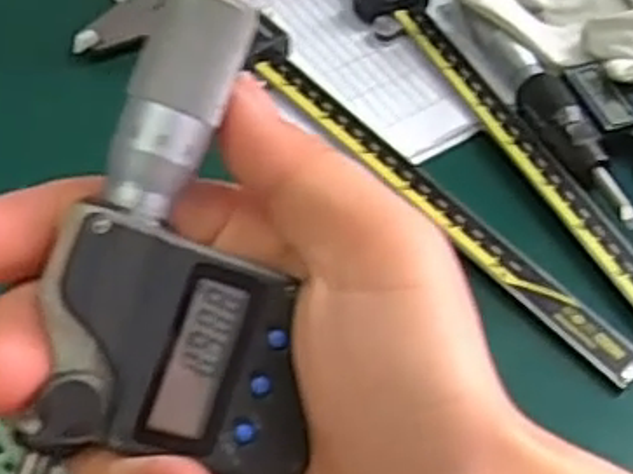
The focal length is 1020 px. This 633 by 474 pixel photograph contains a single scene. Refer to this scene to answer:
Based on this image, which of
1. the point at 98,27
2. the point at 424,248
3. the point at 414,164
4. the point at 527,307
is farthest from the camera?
the point at 98,27

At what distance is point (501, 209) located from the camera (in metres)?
0.410

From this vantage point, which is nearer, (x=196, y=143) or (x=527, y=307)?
(x=196, y=143)

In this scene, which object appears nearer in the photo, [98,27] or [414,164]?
[414,164]

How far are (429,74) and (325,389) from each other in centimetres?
27.5

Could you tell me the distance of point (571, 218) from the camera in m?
0.391

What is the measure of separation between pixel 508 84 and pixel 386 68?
0.055 metres

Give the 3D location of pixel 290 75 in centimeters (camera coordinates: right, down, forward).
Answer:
(-1.0, -6.9, 44.3)

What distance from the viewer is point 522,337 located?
371mm

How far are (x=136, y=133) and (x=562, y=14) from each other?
29.1cm

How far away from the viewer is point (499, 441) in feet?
0.616

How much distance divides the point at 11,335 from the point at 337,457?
2.47 inches

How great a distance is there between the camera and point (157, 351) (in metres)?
0.196

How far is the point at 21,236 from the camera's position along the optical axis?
0.664 ft

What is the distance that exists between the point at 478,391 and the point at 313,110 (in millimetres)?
261

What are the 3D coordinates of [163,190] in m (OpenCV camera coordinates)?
(-0.029, -0.009, 0.203)

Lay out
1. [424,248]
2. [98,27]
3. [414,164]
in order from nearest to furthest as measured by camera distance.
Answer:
[424,248]
[414,164]
[98,27]

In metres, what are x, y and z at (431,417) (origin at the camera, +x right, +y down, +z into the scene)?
(0.021, 0.033, 0.186)

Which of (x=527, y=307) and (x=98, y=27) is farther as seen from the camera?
(x=98, y=27)

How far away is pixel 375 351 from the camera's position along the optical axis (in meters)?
0.188

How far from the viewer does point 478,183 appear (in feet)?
1.373

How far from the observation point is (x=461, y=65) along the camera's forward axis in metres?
0.443

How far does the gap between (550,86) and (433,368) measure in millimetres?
260
